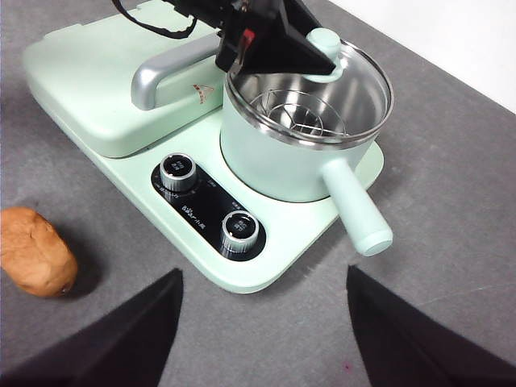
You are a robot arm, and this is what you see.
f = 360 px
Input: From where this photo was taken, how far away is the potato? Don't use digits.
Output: three hundred one millimetres
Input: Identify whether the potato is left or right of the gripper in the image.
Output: left
